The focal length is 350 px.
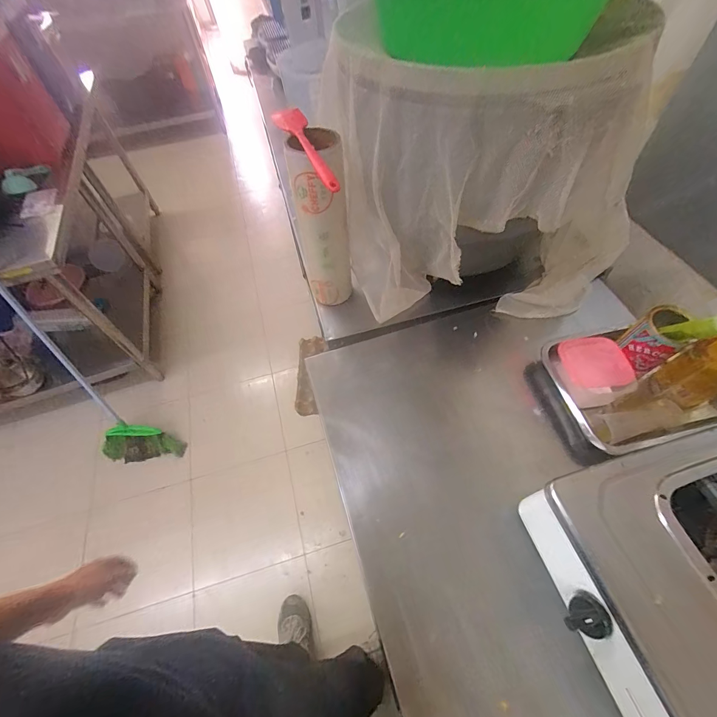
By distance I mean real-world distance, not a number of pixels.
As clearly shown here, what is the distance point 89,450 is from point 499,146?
69.72 inches

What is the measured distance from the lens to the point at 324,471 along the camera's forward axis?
1.42 meters

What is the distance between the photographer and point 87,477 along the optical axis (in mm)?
1426

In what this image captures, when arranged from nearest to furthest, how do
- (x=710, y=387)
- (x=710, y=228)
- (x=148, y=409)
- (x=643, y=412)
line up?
(x=710, y=387), (x=643, y=412), (x=710, y=228), (x=148, y=409)

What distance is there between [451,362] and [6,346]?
1.89m

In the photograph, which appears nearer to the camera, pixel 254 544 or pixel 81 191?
pixel 254 544

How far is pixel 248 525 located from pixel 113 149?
2204 millimetres

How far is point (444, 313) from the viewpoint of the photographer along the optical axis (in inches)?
28.27

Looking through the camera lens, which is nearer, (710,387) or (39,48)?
(710,387)

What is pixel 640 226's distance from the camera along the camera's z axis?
730 millimetres

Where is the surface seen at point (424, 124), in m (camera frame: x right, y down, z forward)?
(0.089, -0.317, 0.468)

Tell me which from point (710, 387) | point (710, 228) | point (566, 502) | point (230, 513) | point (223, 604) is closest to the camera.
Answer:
point (566, 502)

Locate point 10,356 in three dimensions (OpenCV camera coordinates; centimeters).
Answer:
(-148.5, -0.9, 147.3)

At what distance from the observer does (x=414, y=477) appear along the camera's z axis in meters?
0.57

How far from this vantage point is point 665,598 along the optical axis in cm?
37.4

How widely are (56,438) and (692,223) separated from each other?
2.16m

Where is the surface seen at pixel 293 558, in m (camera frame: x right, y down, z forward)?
(-0.235, 0.728, 1.257)

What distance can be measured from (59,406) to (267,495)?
100.1cm

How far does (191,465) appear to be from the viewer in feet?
4.84

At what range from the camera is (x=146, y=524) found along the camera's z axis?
135.6cm

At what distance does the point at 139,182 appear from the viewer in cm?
207.9

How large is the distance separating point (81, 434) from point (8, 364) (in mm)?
436
